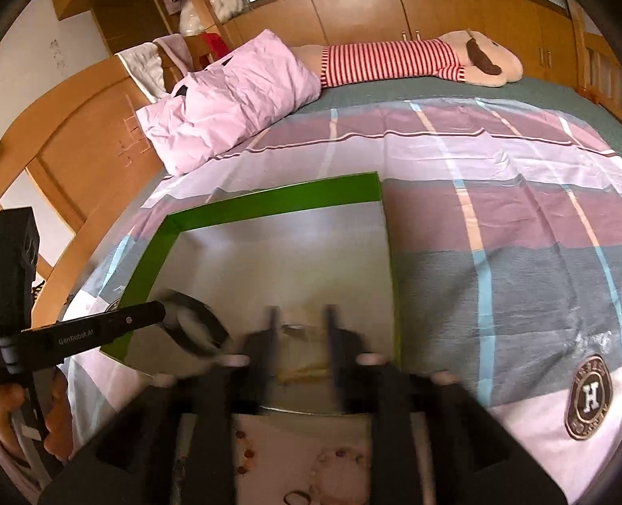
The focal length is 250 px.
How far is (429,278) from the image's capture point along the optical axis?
0.213m

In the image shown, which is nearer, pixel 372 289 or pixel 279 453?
pixel 279 453

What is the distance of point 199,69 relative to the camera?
28.75 inches

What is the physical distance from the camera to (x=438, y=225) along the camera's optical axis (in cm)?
24.9

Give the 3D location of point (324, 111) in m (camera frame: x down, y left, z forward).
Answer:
(-0.374, -0.039, 0.582)

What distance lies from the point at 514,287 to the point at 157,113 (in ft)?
2.752

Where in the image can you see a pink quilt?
[235,106]

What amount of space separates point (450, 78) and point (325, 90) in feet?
1.521

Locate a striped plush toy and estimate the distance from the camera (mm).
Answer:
(408, 62), 635 mm

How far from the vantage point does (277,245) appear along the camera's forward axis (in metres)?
0.299

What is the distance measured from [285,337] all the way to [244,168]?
0.378 m

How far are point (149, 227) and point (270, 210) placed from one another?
344 millimetres

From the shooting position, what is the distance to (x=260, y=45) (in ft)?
1.847

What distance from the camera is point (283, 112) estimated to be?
618mm

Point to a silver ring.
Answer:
[297,330]

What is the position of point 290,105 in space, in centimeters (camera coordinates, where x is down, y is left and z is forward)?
(-42.2, 5.6, 61.9)

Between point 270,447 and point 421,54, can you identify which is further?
point 421,54

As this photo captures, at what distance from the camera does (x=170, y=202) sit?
0.486 metres

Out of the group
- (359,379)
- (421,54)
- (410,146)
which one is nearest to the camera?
(359,379)

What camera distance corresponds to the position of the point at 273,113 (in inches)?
23.51
